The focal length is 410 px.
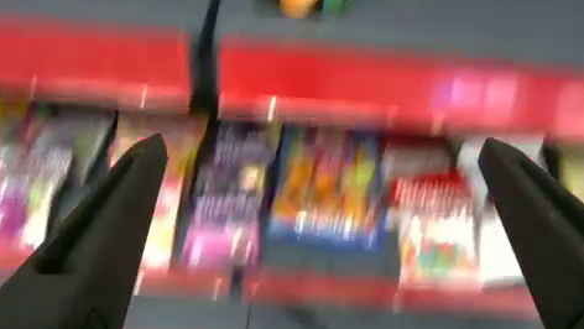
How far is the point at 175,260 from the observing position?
0.559 metres

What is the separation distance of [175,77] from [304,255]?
0.374 m

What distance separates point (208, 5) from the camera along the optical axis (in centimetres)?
25.9

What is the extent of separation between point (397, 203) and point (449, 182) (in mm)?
92

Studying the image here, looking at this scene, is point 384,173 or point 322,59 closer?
point 322,59

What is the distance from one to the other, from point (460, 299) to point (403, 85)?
454mm

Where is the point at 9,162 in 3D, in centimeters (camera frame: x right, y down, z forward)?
(-43.2, -0.3, 61.0)

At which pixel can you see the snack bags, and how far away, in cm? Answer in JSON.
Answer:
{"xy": [321, 187], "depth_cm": 61.7}

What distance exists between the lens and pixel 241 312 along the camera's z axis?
0.631 meters

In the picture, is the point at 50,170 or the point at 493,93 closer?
the point at 493,93

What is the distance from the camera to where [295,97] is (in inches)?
10.91

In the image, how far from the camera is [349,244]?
1.934ft

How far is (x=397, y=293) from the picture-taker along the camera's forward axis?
1.933 feet

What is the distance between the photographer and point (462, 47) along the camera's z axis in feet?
0.829

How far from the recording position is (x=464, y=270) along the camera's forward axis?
1.939 ft

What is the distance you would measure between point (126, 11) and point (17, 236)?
467mm

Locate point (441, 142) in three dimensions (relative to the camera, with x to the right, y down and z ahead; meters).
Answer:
(0.256, -0.037, 0.686)

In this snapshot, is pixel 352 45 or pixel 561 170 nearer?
pixel 352 45
